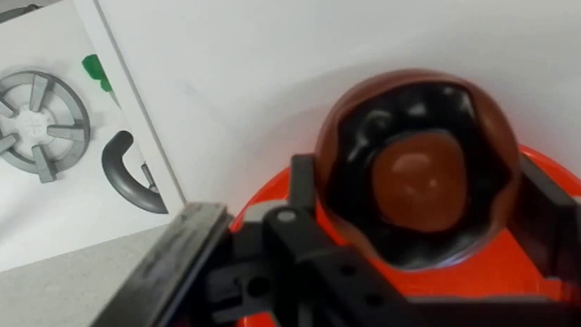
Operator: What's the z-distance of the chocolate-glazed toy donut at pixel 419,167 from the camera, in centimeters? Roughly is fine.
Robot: 14 centimeters
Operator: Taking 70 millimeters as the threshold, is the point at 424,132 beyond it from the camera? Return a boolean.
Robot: true
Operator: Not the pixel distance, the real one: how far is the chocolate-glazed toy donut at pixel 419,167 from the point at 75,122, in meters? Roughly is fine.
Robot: 0.59 meters
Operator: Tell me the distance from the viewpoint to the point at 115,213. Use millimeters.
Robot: 700 millimeters
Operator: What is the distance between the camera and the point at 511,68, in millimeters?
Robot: 205 millimeters
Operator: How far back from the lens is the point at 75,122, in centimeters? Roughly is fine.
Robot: 65 centimeters
